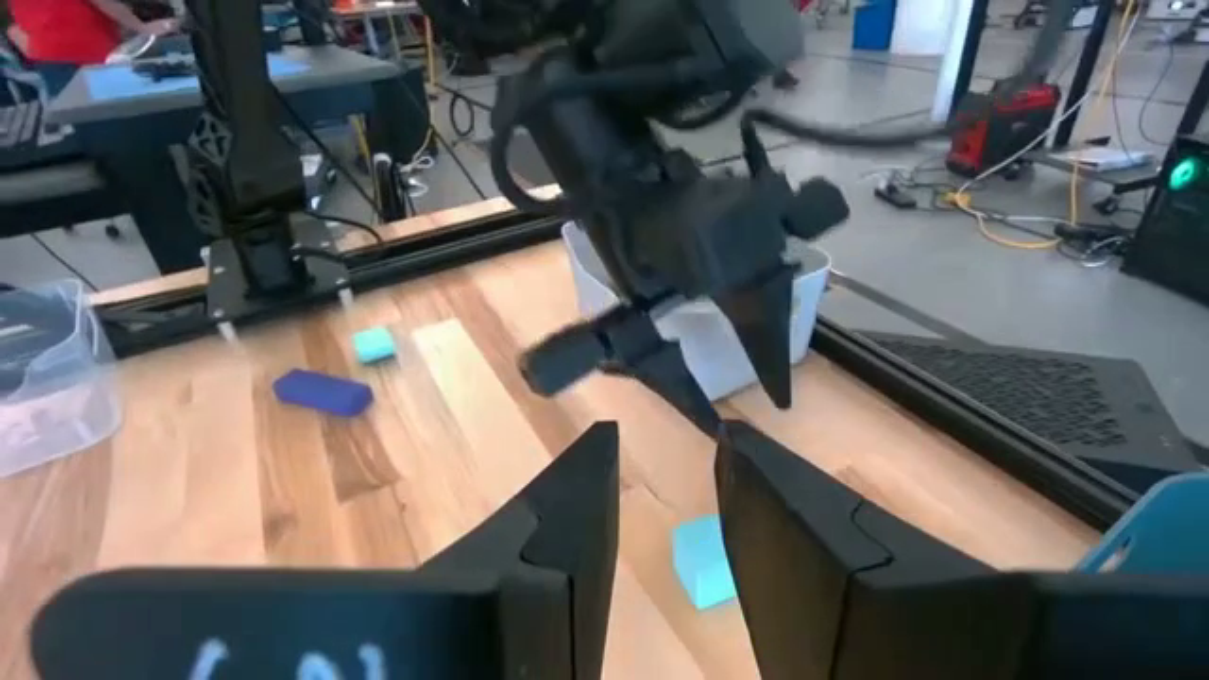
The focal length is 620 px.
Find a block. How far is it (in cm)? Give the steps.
Position in the image: (699, 550)
Endpoints: (691, 521), (711, 604)
Size in pixels = sqrt((711 - 691)**2 + (604 - 521)**2) = 85 px
Actual size ~ 4.0 cm
Depth = focal length * actual size / size in pixels = 620 * 4.0 / 85 = 29.2 cm
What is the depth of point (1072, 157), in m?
2.99
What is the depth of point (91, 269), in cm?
222.0
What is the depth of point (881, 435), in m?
0.40
